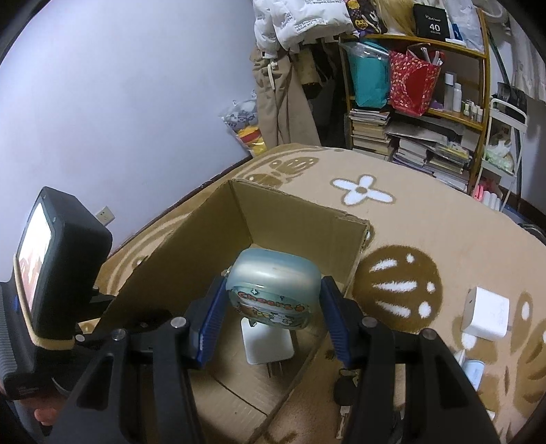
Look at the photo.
far object the spot at pixel [449, 181] vs the pale blue rounded case near [274, 279]: the spot at pixel [449, 181]
the pale blue rounded case near [274, 279] to the box near [191, 245] dist: 5 in
the box near [191, 245] or the spot at pixel [204, 157] farther away: the spot at pixel [204, 157]
the white charger near [267, 342] camera depth: 7 in
